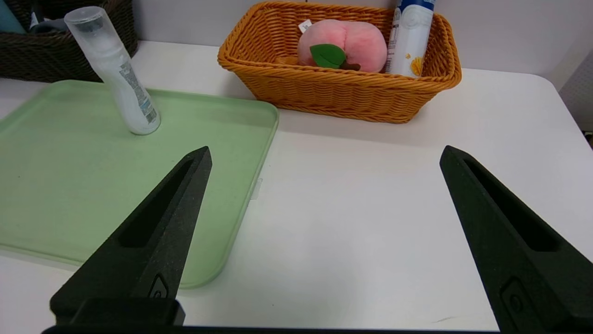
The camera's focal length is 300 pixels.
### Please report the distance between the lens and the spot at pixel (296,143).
0.393 m

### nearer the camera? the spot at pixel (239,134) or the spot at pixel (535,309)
the spot at pixel (535,309)

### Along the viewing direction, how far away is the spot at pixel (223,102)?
0.439 m

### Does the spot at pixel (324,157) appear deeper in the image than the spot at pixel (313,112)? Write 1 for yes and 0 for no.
0

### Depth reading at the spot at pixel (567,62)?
0.477 m

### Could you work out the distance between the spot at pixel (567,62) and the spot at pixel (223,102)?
0.544 m

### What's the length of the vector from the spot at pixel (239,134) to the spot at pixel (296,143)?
0.077 m

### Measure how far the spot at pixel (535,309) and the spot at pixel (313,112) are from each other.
0.382 m

